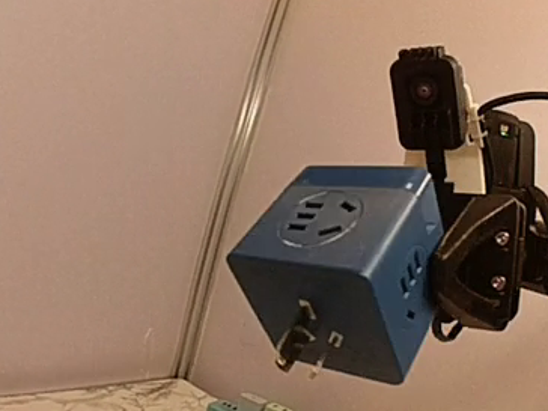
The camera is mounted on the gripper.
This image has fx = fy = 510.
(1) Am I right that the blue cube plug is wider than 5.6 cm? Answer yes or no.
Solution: yes
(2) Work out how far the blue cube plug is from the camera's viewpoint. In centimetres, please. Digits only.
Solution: 15.8
